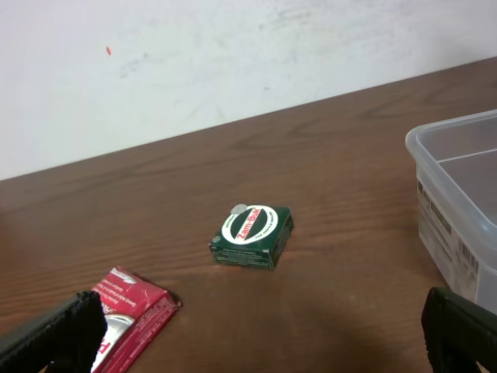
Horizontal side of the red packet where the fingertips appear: right
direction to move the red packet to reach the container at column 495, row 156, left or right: right
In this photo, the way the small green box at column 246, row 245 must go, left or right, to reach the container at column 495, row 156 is right.
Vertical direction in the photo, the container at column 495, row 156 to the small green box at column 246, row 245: down.
